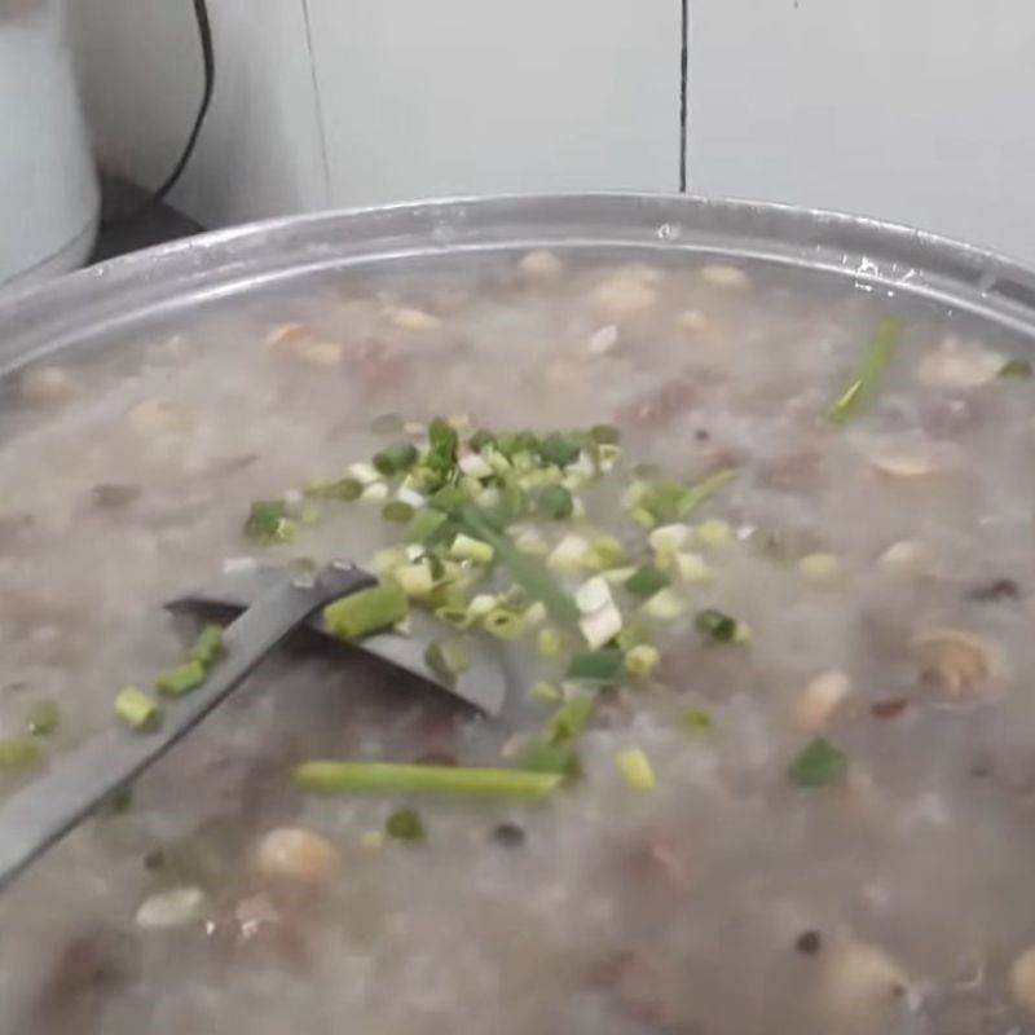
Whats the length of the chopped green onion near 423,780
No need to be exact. ~0.06 m
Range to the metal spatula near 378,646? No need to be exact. ~0.67 m
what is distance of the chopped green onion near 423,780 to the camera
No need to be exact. ~0.65 m
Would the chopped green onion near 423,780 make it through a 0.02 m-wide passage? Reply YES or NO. YES
